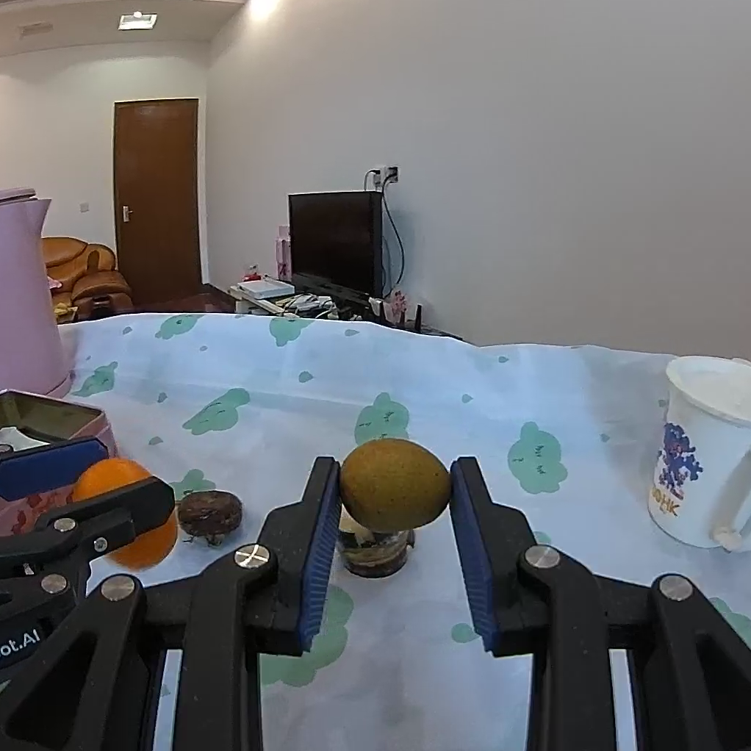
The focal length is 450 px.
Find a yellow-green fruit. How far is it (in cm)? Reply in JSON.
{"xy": [396, 486], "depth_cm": 10.9}
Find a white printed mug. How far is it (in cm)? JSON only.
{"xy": [719, 489], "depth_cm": 19.7}
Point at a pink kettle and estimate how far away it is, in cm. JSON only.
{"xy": [4, 333], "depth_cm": 32.4}
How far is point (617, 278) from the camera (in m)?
1.15
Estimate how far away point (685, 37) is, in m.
0.77
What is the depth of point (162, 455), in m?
0.31
